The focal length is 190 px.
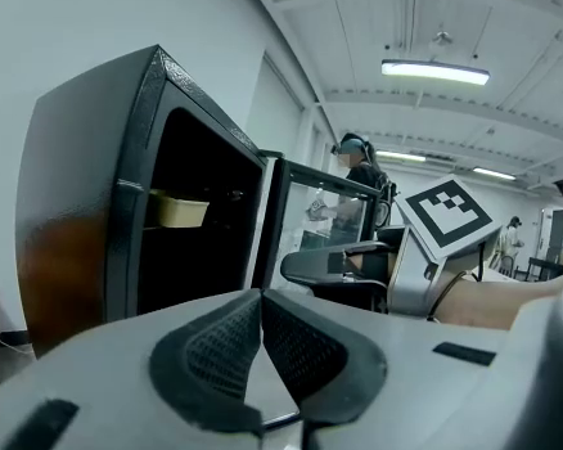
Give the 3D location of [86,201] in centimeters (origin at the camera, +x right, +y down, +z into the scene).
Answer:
(-14.4, -1.3, 10.3)

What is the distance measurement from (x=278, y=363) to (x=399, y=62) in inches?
97.33

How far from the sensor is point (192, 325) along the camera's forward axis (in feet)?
0.238

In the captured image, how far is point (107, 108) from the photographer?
0.314 ft

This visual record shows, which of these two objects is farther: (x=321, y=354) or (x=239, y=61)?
(x=239, y=61)

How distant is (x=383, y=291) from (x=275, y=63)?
260.9cm

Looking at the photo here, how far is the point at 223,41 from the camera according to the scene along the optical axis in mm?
992

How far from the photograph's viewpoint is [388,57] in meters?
1.701

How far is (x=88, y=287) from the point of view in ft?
0.350

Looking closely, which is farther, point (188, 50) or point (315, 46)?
point (315, 46)

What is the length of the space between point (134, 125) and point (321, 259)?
0.574 feet

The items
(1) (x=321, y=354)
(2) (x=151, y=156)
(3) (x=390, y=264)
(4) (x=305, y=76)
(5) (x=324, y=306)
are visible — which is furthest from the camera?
(4) (x=305, y=76)

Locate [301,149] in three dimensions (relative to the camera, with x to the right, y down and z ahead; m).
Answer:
(0.341, -1.215, 3.006)

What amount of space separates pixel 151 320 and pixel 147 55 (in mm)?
168

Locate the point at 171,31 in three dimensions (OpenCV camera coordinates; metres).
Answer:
(-0.591, -1.065, 0.653)

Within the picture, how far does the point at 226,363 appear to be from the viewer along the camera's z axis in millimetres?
83

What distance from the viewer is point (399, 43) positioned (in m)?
1.428

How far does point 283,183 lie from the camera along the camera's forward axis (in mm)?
427

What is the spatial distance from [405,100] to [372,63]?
903 millimetres

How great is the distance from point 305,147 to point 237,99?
6.064ft

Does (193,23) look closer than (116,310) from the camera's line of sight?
No

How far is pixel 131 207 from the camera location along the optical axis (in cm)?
11.4

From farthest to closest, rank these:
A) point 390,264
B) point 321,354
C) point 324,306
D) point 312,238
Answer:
point 312,238 > point 390,264 > point 324,306 > point 321,354
